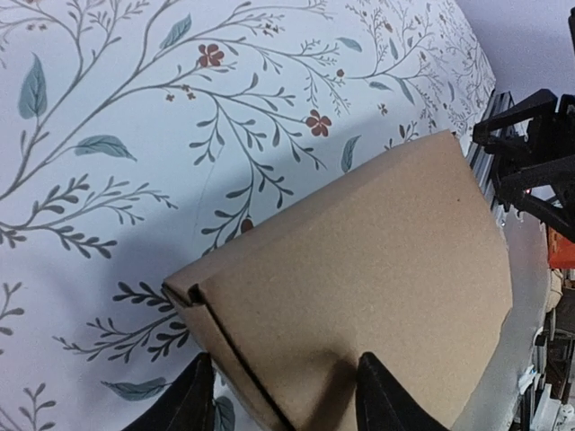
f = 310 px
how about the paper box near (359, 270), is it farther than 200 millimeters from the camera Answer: nope
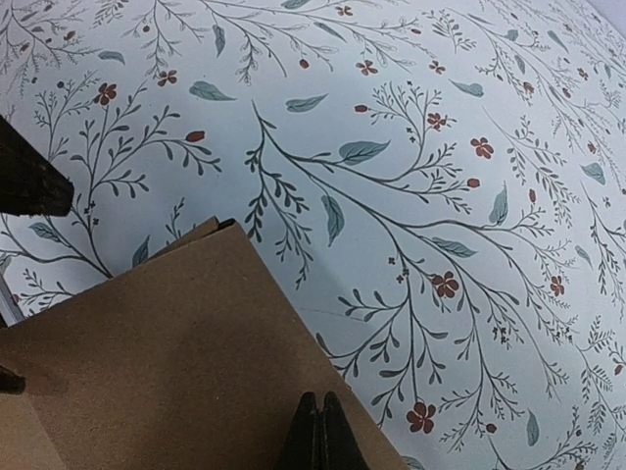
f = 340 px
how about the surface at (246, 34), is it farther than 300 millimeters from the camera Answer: nope
